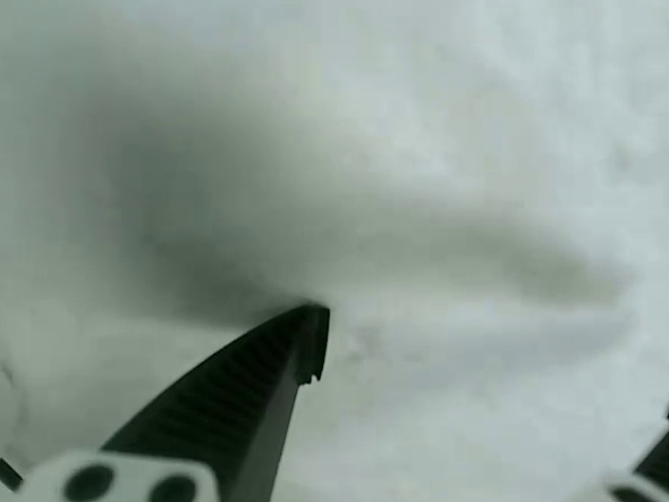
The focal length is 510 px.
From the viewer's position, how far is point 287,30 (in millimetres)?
96

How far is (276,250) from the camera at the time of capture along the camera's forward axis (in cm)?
13.0

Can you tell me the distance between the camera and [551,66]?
0.102m

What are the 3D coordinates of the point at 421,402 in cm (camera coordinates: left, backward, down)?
(-2.8, -16.8, 4.9)

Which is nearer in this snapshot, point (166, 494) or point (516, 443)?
point (166, 494)

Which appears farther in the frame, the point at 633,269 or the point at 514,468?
the point at 514,468

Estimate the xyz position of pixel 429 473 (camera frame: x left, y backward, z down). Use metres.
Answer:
(-0.035, -0.193, 0.082)

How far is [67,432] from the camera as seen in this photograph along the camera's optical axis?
0.567ft

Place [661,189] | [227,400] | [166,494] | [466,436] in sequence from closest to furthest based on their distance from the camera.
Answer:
1. [166,494]
2. [227,400]
3. [661,189]
4. [466,436]

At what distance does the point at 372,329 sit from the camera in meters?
0.149

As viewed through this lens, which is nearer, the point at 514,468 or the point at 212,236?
the point at 212,236

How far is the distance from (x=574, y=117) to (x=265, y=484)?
97mm

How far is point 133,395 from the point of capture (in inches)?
6.40

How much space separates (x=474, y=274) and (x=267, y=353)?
0.196 ft

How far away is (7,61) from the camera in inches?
3.85

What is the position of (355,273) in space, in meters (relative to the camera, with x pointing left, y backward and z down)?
(-0.006, -0.136, 0.006)

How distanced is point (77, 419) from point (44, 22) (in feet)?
0.414

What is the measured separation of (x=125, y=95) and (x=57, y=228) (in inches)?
1.59

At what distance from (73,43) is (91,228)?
0.044 m

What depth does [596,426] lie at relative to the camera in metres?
0.179

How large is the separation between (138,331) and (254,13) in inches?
3.65

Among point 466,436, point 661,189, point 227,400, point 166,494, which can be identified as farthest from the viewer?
point 466,436

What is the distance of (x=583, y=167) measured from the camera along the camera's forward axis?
11.7 centimetres
